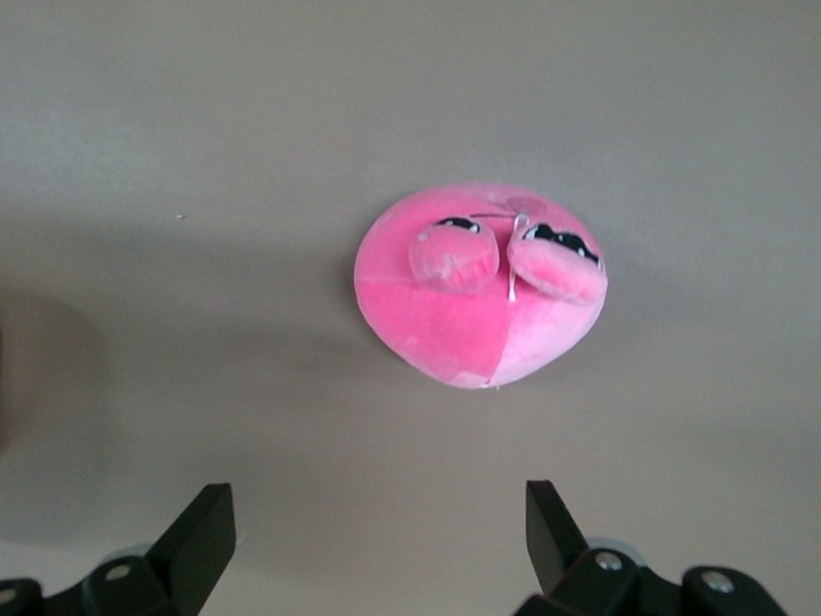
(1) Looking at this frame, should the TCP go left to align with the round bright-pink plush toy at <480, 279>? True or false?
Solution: false
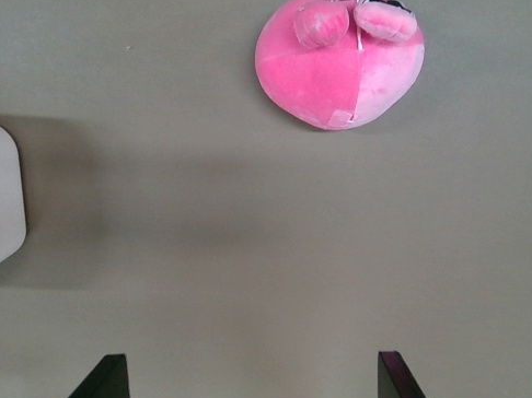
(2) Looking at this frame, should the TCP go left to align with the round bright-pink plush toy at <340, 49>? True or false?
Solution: false
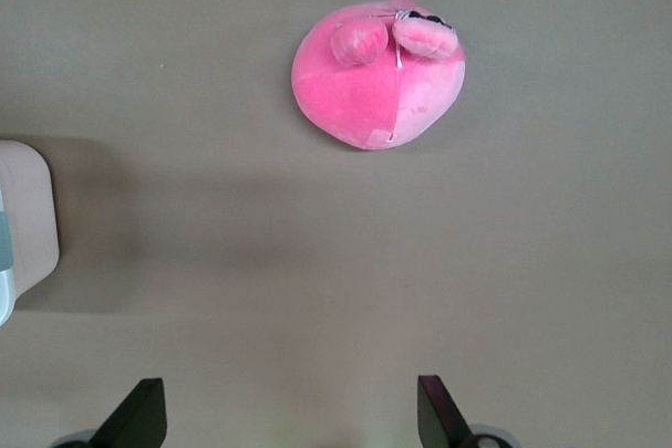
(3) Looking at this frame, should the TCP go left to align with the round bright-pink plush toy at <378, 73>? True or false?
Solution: false
